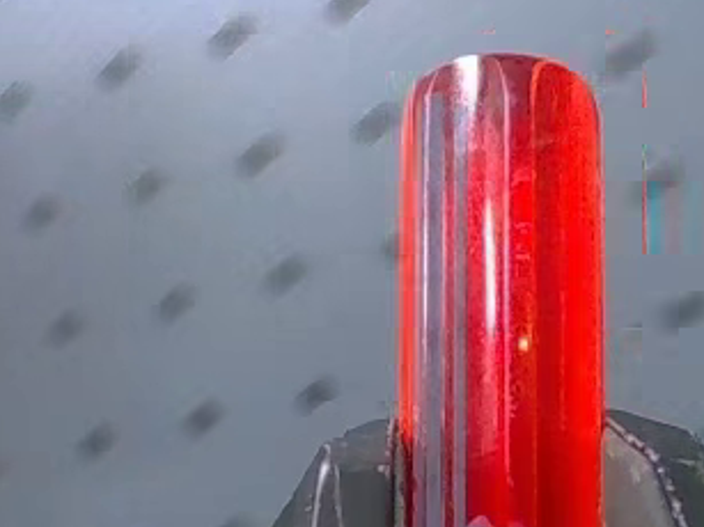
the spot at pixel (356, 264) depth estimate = 20 centimeters.
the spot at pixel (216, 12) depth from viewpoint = 21 centimeters.
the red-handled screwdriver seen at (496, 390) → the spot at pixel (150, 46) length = 15 centimeters.
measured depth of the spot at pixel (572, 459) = 9 centimeters.
